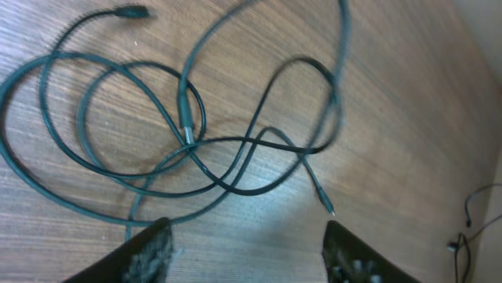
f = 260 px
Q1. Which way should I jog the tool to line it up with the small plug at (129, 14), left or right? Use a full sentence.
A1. The small plug at (129, 14) is positioned to the gripper's left.

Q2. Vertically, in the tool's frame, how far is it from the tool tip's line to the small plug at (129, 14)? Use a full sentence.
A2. The gripper's vertical error to the small plug at (129, 14), expressed in its own frame, is 2.9 inches up.

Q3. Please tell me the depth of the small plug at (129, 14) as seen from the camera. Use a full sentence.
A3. The image puts the small plug at (129, 14) at a depth of 7.0 inches.

